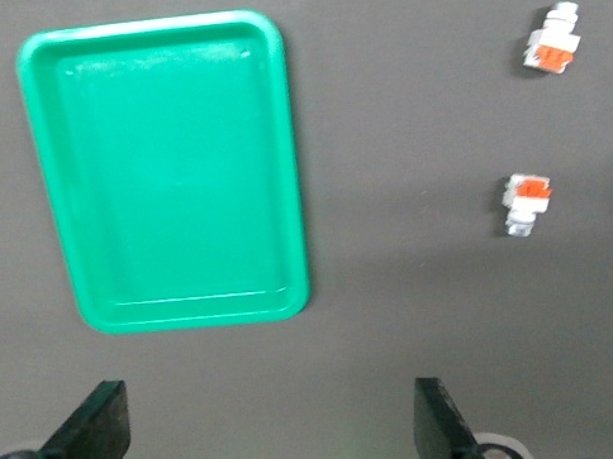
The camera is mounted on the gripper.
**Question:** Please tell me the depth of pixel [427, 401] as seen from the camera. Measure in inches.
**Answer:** Looks like 5.3 inches.

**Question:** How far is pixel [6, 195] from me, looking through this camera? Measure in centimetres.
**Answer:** Looks like 55.0 centimetres.

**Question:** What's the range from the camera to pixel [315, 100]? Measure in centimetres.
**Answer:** Around 51.8 centimetres.

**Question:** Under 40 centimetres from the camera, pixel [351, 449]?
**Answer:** No.

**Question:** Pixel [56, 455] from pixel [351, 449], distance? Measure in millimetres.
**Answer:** They're about 603 millimetres apart.

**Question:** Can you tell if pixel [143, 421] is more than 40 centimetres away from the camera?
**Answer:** Yes.

